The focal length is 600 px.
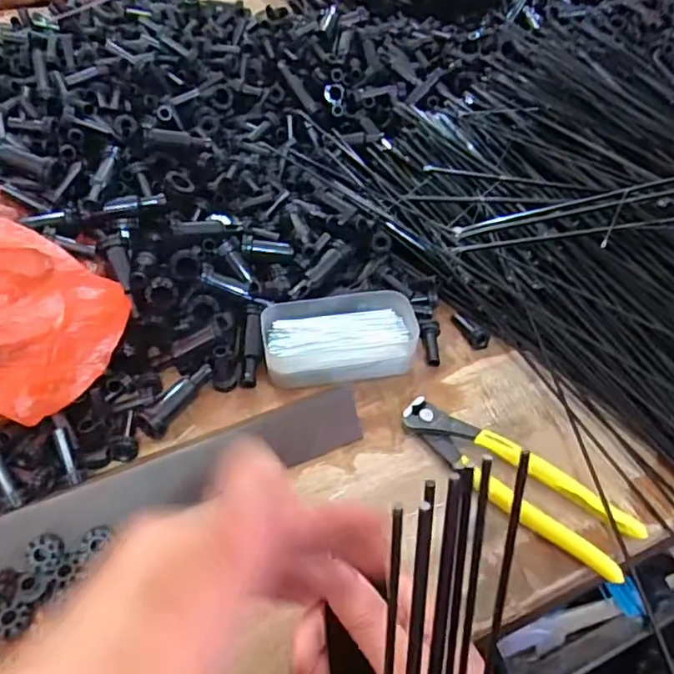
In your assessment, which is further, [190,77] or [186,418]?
[190,77]

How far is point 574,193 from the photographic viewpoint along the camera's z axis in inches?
22.07

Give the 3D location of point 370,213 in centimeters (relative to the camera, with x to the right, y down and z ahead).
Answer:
(3.2, -11.6, 56.4)

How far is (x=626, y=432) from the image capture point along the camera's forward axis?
17.21 inches

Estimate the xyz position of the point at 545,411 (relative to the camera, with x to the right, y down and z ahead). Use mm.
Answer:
(160, 57, 460)

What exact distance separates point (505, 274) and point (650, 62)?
1.241 feet

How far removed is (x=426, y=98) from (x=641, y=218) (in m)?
0.28

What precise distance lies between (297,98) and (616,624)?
2.769ft

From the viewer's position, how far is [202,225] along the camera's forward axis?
49.5 centimetres

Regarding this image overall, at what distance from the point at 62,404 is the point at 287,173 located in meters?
0.32

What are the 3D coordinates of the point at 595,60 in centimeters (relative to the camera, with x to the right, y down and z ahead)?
(28.9, -30.9, 67.3)

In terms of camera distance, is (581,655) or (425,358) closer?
(425,358)

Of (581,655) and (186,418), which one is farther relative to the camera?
(581,655)

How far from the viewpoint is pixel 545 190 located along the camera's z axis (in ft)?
1.87

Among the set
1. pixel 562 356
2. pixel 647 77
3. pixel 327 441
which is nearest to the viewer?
pixel 327 441

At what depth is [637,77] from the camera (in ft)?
2.16

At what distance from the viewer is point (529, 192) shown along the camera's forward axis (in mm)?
561

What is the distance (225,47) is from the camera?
639 mm

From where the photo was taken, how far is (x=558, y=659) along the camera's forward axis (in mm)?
882

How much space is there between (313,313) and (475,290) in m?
0.14

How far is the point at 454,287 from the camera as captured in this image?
1.716 ft

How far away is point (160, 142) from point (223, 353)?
0.660 ft

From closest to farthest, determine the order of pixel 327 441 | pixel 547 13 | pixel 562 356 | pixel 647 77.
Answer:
pixel 327 441 → pixel 562 356 → pixel 647 77 → pixel 547 13
